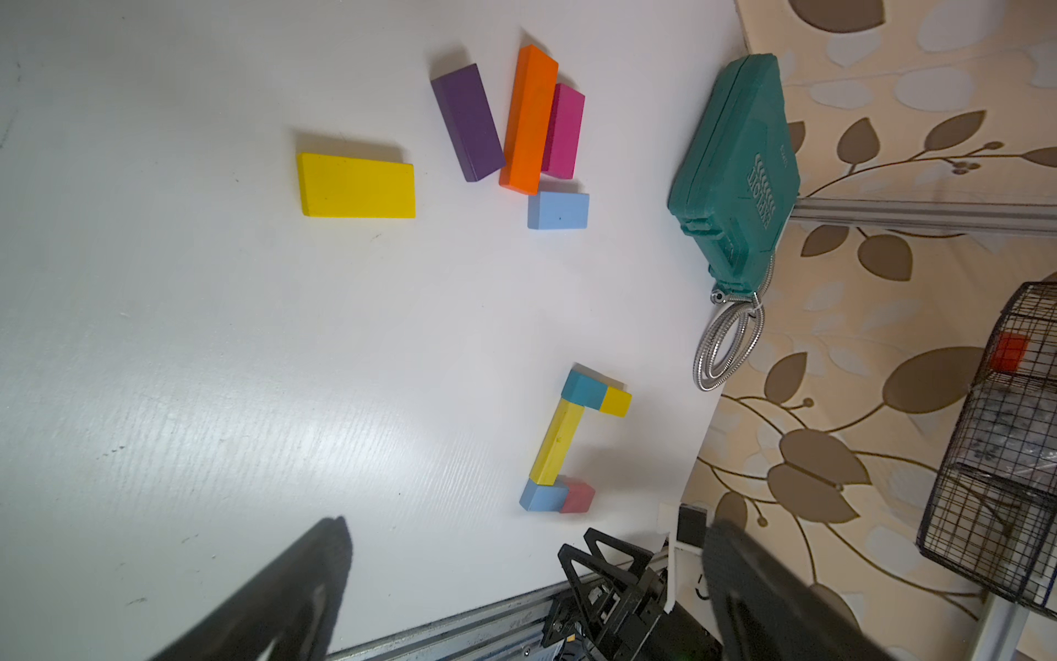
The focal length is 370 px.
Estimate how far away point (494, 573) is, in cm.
39.9
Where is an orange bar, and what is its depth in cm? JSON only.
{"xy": [530, 117], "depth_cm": 26.7}
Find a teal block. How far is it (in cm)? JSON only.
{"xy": [583, 388], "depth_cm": 39.5}
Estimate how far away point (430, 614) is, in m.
0.35
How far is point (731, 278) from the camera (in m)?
0.52
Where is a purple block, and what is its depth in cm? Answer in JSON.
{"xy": [468, 122], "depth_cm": 23.9}
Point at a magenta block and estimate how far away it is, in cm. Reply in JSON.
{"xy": [563, 130], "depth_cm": 28.8}
